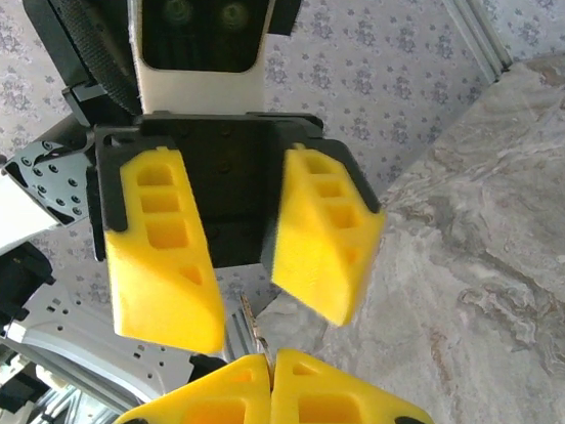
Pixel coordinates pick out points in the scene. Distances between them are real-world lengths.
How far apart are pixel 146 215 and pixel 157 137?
0.137 ft

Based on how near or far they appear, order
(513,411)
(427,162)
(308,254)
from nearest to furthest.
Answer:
(308,254) < (513,411) < (427,162)

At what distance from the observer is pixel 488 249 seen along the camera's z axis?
0.50 meters

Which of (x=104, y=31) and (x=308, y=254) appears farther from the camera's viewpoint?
(x=104, y=31)

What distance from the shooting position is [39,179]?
0.816 feet

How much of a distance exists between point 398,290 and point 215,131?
462mm

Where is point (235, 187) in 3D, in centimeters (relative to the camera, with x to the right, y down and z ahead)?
(-2.0, -1.0, 16.8)

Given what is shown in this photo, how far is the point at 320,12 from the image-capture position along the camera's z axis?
725 mm

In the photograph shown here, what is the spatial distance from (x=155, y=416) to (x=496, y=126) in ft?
2.39

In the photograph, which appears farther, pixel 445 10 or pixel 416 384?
pixel 445 10

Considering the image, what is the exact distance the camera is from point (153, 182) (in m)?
0.12

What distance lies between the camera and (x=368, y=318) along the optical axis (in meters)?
0.55

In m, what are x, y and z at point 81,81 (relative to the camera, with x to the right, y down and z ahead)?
(-0.110, -0.072, 0.215)

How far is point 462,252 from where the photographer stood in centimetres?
52.5

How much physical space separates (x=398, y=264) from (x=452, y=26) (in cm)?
51.7

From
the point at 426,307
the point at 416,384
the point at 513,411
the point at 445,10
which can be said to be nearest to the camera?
the point at 513,411

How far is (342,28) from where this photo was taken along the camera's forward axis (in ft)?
2.43

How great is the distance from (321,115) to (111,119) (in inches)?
22.67

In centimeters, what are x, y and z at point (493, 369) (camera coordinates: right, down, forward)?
(20.6, 15.3, 39.0)

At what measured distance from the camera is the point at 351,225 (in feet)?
0.43

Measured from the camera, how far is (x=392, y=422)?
62 millimetres

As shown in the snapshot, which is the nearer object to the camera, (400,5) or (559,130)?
(559,130)

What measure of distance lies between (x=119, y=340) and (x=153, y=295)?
386 millimetres
